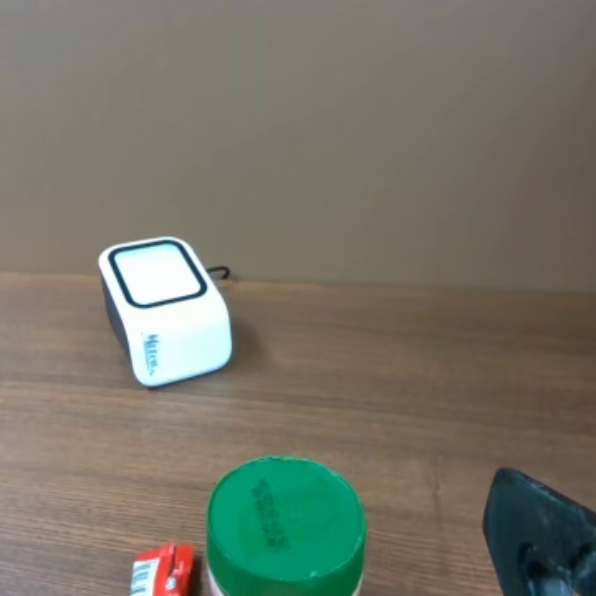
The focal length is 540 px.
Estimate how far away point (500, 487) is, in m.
0.090
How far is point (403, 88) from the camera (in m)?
0.522
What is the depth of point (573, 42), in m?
0.480
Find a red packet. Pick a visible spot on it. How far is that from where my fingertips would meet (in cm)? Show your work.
Where the fingertips would meet: at (225, 494), depth ~ 9.5 cm
Red packet: at (163, 563), depth ~ 28.5 cm
Ahead = object depth - fingertip depth = 28.5 - 9.5 = 19.0 cm
Right of the fingertips ~ -3.4 cm
Down from the fingertips ~ 10.8 cm
Straight-line distance = sqrt(ahead**2 + right**2 + down**2) = sqrt(19.0**2 + (-3.4)**2 + 10.8**2) = 22.1 cm
